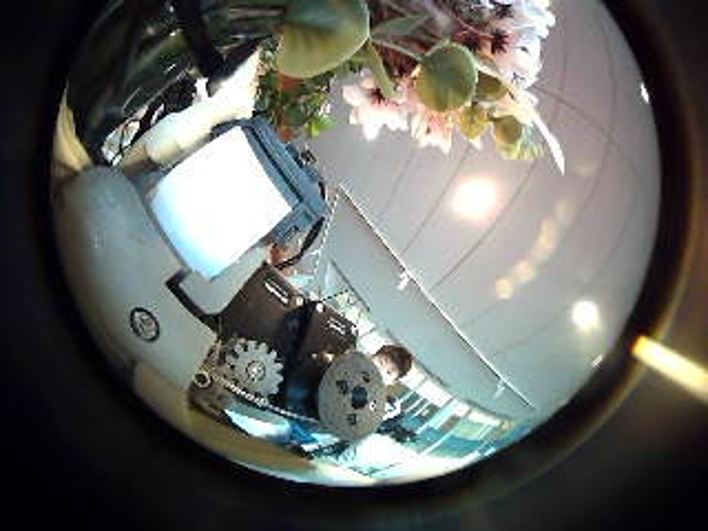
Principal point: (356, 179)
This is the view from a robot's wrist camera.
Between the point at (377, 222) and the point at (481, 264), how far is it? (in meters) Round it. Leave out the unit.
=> 1.5
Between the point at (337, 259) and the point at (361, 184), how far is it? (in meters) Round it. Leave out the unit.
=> 1.8
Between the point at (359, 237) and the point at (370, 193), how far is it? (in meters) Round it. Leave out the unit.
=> 0.8
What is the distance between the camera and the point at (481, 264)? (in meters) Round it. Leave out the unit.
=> 1.2
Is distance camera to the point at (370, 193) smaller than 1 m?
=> no
